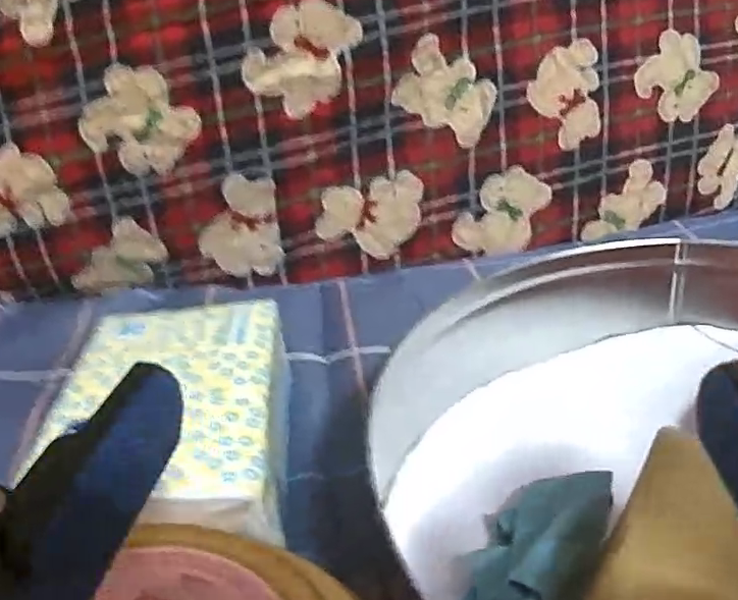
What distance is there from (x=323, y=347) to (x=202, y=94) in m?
0.170

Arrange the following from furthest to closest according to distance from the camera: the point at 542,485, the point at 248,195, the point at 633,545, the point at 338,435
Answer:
1. the point at 248,195
2. the point at 338,435
3. the point at 542,485
4. the point at 633,545

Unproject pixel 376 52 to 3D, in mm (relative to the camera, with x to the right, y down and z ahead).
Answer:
(3, -153, 367)

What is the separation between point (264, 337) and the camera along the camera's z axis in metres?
0.270

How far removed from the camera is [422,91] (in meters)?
0.391

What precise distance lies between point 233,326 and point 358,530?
0.340ft

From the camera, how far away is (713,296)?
0.296m

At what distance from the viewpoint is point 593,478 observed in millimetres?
203

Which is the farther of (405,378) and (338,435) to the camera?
(338,435)

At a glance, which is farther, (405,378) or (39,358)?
(39,358)

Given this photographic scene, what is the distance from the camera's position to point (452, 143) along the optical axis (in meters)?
0.413

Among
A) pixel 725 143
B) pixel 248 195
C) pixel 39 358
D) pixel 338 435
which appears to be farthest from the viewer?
pixel 725 143

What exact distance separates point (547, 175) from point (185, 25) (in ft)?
0.901

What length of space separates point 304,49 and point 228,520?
0.917 ft

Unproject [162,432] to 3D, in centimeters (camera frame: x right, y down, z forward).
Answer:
(-3.8, 2.5, 11.0)

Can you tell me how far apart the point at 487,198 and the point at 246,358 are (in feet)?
0.819

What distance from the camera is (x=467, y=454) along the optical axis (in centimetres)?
26.0

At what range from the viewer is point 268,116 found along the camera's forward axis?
376 millimetres

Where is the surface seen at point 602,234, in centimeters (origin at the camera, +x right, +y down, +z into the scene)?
(18.5, -4.9, 46.8)

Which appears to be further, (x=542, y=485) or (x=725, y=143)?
(x=725, y=143)

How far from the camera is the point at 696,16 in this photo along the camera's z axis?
1.271ft

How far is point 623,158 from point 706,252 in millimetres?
174

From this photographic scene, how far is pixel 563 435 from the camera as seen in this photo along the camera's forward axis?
26.4 centimetres
